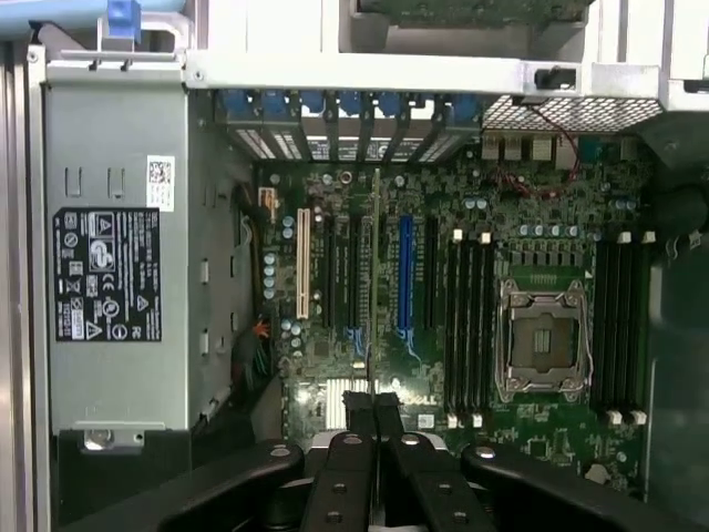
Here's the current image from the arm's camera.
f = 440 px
**Question:** Tell me the distance from the viewpoint to the spot at (338,462). Give it in cm. Answer in JSON.
**Answer:** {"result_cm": 9.6}

**Question:** what depth is the spot at (19,293) at
Give it in cm. Answer in JSON.
**Answer:** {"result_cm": 37.2}

**Question:** So how far away from us is the spot at (382,437) in this picture, in cm? Answer in JSON.
**Answer:** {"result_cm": 11.8}

**Question:** Tell me the distance from the viewpoint to the spot at (328,162). Give it in cm. Answer in JSON.
**Answer:** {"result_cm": 35.0}

